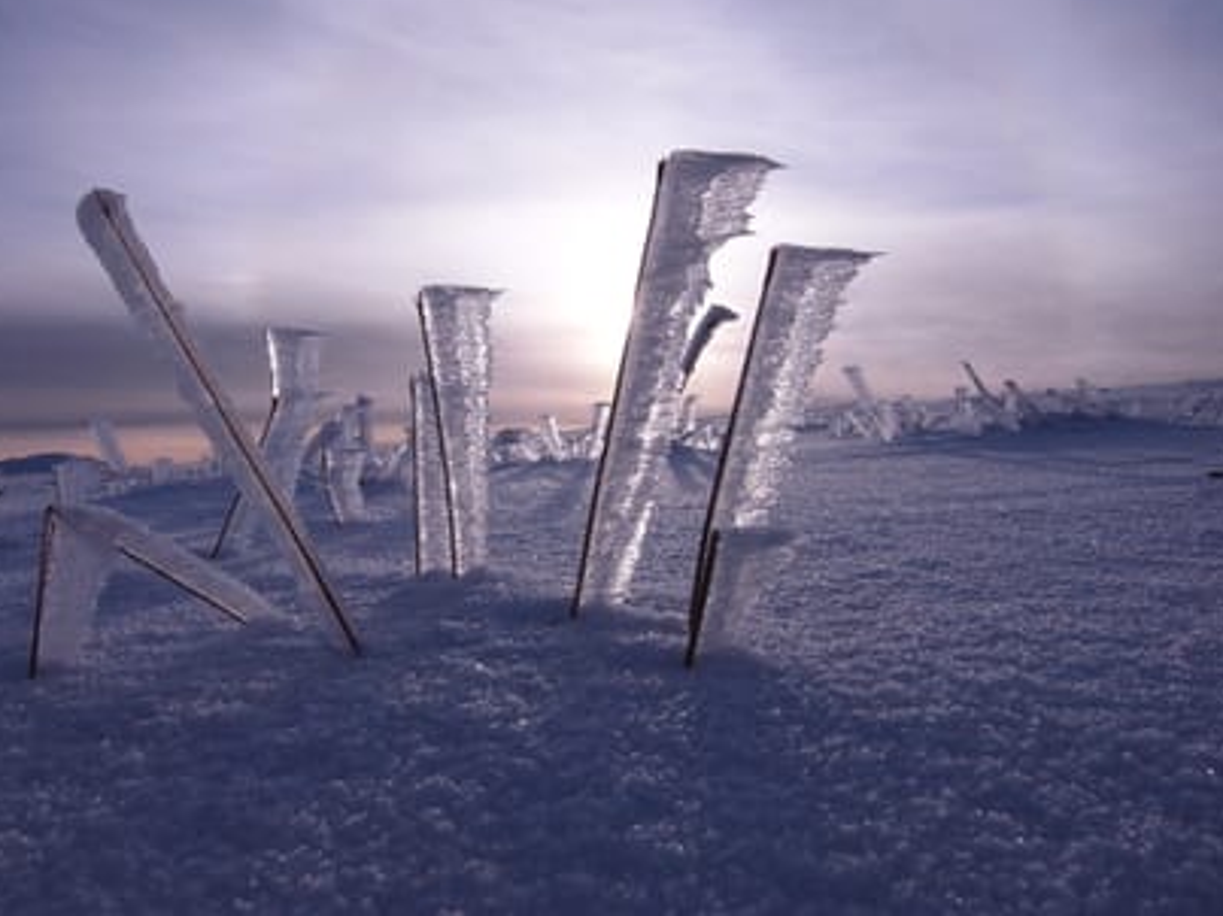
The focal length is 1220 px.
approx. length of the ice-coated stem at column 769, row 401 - 14.0 cm.
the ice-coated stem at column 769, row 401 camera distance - 39.7 cm.
